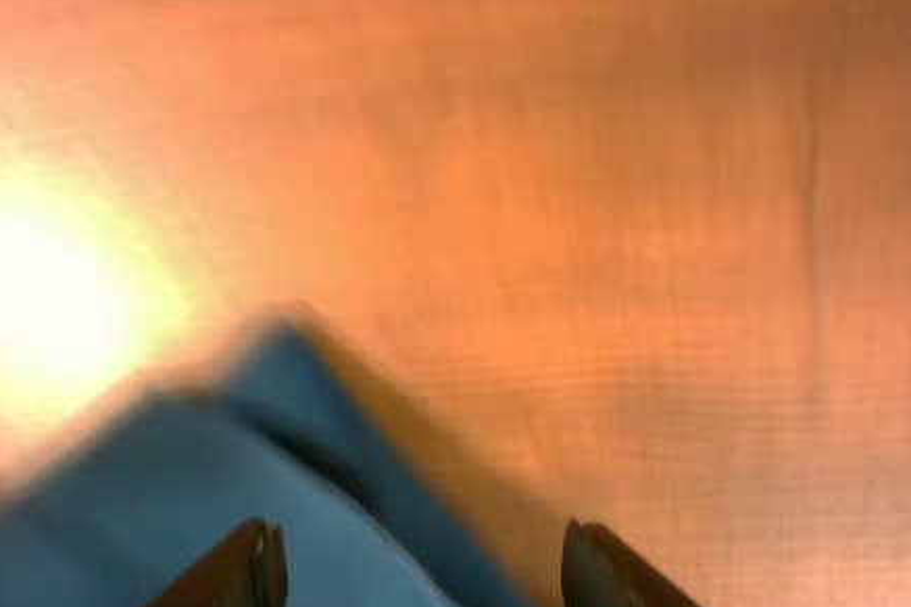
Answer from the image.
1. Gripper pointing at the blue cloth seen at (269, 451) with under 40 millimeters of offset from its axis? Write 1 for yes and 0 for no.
0
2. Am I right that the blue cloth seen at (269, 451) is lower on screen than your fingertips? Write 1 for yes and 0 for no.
0
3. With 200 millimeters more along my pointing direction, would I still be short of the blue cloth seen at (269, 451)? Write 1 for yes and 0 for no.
0
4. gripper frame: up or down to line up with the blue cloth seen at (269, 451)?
down
